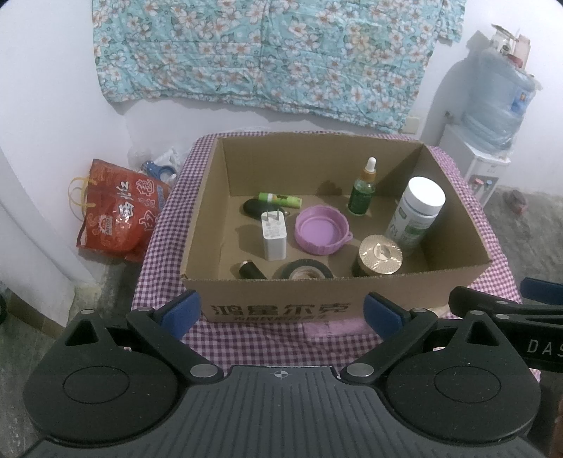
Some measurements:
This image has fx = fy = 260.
For pixel (x=188, y=82) and pixel (x=446, y=278), which is farther from the camera? Answer: pixel (x=188, y=82)
Report the depth difference of pixel (x=90, y=111) with respect to pixel (x=286, y=318). [meters] Answer: 0.391 m
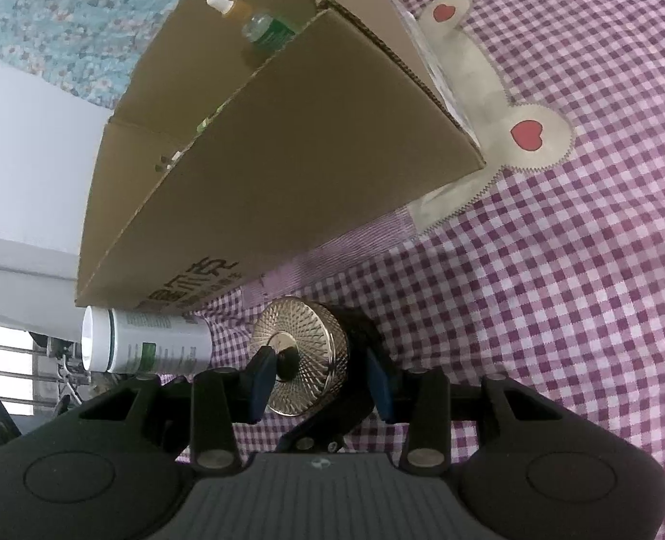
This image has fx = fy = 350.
For pixel (x=153, y=237) and pixel (x=607, y=177), which is farther from the camera? Answer: pixel (x=153, y=237)
Report the depth difference of pixel (x=73, y=393) with respect to pixel (x=396, y=110). [meters] Answer: 0.969 m
